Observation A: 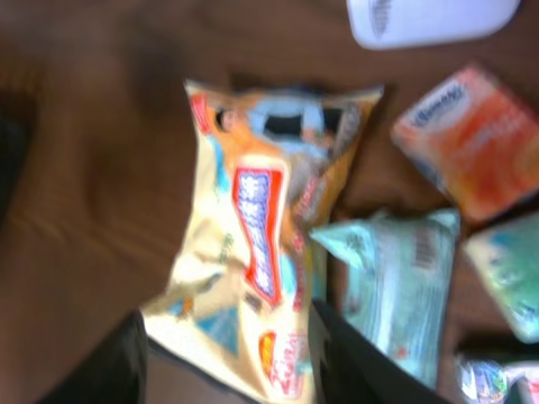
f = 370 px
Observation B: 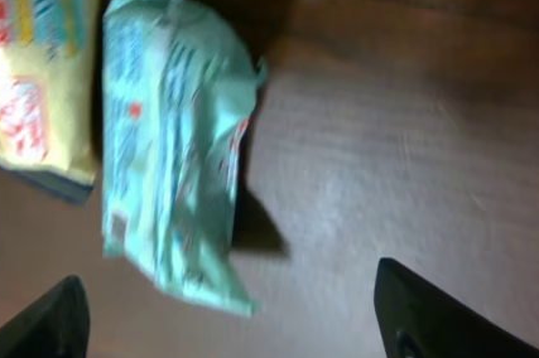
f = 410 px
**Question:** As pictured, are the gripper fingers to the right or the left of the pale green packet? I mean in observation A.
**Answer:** Left.

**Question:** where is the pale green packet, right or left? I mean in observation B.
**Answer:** Left.

